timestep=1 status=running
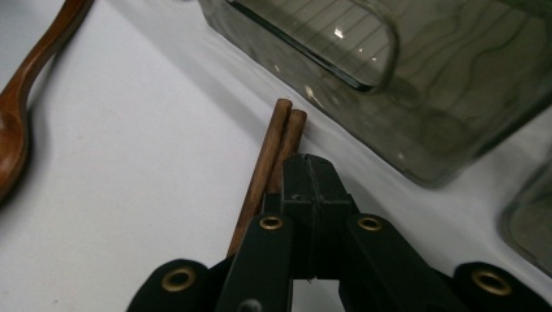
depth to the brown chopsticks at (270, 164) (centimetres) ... 9.6
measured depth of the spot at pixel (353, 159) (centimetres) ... 11.6
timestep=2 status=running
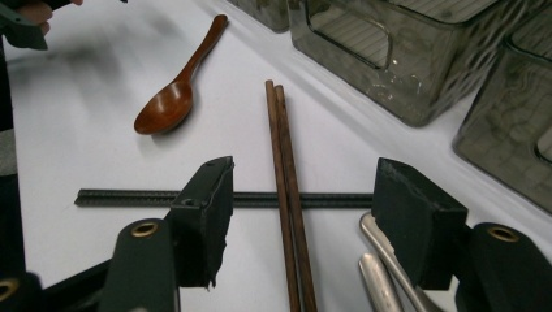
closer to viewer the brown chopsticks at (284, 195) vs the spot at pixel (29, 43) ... brown chopsticks at (284, 195)
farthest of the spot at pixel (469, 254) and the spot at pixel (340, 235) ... spot at pixel (340, 235)
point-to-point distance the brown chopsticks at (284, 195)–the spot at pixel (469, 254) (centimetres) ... 12.0
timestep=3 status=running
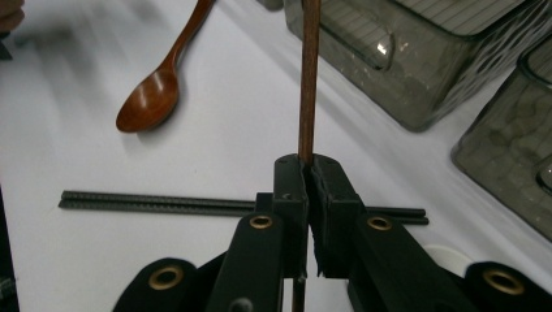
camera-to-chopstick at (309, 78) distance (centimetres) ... 8.3
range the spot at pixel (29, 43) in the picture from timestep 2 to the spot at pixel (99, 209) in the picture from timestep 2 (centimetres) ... 13.4
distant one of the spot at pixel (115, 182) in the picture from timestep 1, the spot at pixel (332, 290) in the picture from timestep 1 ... spot at pixel (115, 182) in the picture from timestep 1
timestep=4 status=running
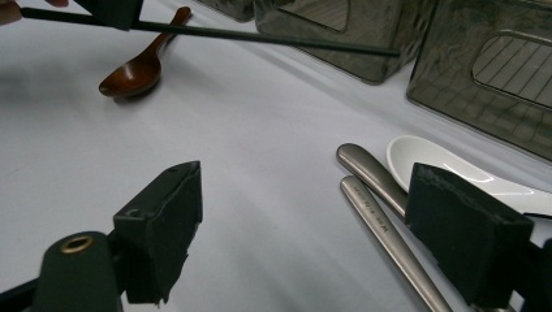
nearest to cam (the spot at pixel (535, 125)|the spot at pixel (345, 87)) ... spot at pixel (535, 125)
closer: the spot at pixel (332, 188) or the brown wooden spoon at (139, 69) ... spot at pixel (332, 188)
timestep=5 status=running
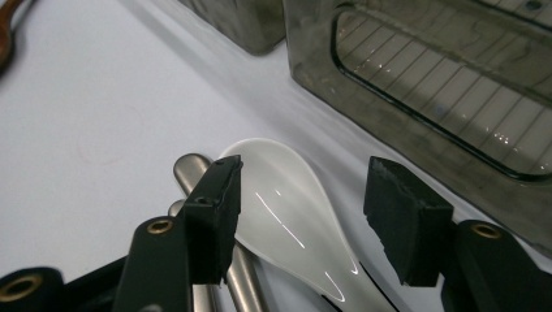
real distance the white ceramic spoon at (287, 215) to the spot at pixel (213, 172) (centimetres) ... 3.7
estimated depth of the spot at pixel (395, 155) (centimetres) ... 13.2
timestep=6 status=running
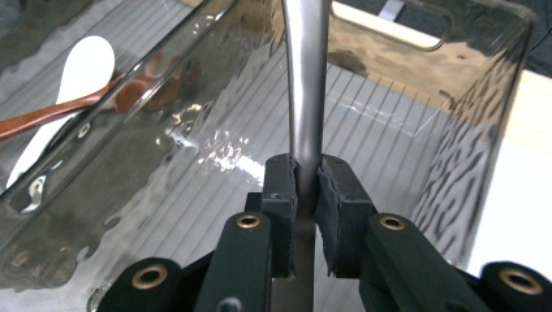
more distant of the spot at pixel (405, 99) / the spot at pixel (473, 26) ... spot at pixel (405, 99)
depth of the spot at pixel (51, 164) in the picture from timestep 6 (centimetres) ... 12.5
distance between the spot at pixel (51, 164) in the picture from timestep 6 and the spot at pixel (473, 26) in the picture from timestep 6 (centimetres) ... 24.0
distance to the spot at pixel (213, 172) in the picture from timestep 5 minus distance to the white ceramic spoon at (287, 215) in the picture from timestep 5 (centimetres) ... -2.2
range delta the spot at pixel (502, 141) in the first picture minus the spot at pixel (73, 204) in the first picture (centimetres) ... -4.6
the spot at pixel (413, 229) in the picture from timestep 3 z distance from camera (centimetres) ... 15.7
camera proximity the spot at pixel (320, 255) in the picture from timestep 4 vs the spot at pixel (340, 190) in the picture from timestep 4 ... spot at pixel (320, 255) in the picture from timestep 4
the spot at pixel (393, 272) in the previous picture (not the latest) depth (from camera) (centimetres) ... 11.0
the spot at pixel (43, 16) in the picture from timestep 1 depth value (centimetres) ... 18.4
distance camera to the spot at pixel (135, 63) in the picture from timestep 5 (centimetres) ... 18.3
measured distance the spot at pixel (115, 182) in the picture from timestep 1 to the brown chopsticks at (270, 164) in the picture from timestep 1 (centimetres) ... 7.6
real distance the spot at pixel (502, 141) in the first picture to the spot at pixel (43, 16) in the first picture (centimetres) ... 25.5
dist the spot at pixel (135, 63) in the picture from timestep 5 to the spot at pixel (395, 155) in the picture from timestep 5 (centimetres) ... 16.6
